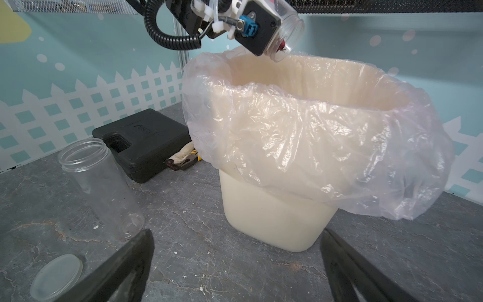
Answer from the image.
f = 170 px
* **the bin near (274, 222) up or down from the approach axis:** down
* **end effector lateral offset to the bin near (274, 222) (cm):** right: 5
